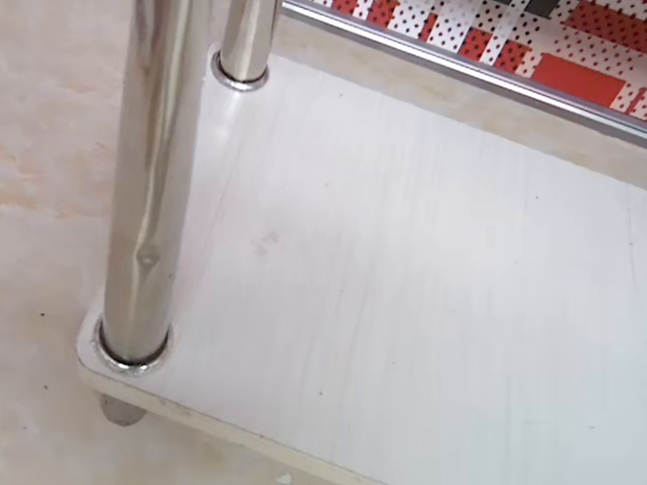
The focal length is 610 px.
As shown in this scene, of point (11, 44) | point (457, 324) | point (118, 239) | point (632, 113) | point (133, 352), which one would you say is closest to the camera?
point (118, 239)

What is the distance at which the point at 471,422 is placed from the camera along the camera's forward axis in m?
0.260

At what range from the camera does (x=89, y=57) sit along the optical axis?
391mm

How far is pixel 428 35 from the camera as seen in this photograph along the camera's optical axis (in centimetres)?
55.3

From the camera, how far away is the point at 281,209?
0.945 feet

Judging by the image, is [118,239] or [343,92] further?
[343,92]

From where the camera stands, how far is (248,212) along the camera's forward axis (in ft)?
0.922

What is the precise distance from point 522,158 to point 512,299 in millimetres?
88

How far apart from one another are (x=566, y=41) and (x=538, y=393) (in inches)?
13.91

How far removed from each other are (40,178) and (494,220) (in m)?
0.243

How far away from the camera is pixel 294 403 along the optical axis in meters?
0.237

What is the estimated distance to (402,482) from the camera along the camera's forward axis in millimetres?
234

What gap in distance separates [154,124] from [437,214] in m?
0.207

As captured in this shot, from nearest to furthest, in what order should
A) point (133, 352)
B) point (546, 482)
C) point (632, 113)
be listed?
1. point (133, 352)
2. point (546, 482)
3. point (632, 113)

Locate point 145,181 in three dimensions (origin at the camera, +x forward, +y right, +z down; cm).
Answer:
(14.6, -4.4, -1.4)

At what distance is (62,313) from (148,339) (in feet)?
0.345

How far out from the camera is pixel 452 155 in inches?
13.56

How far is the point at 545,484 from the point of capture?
0.840 feet

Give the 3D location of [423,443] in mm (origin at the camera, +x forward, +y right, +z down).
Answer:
(247, 37, 74)

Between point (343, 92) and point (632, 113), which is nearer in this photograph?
point (343, 92)

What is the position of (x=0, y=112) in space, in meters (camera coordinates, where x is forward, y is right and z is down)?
(0.345, -0.195, -0.075)

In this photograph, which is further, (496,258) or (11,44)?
(11,44)

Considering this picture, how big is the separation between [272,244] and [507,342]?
11.0cm
